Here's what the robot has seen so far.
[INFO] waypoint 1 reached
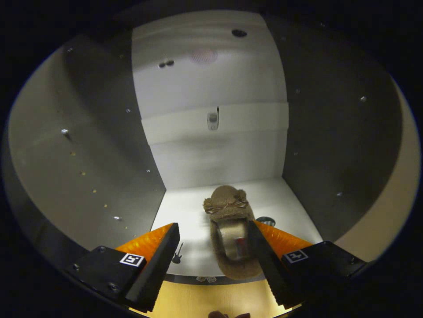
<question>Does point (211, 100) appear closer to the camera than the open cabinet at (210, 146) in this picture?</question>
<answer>Yes.</answer>
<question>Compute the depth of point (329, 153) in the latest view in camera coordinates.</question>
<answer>18.2 centimetres.</answer>
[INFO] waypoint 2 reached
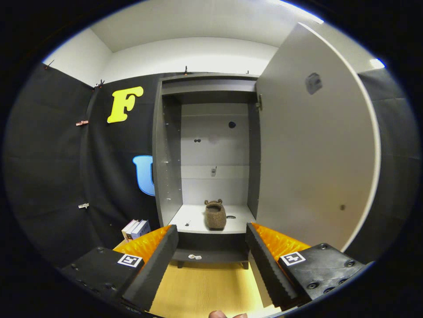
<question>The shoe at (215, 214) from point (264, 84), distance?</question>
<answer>51.6 centimetres.</answer>
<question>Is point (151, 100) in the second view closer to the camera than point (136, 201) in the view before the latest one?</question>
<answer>No.</answer>
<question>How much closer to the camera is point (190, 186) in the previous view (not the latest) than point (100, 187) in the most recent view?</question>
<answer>37.4 centimetres.</answer>
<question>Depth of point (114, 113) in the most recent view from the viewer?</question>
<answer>79.7 centimetres.</answer>
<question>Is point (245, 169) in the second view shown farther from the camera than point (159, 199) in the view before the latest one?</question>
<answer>Yes.</answer>
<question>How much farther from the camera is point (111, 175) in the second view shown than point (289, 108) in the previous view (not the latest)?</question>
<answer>51.3 centimetres.</answer>
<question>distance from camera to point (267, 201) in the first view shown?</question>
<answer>31.8 centimetres.</answer>
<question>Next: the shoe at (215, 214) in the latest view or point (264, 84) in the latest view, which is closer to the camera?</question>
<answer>Point (264, 84) in the latest view.</answer>
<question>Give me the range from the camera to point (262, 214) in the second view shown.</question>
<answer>40.5 centimetres.</answer>
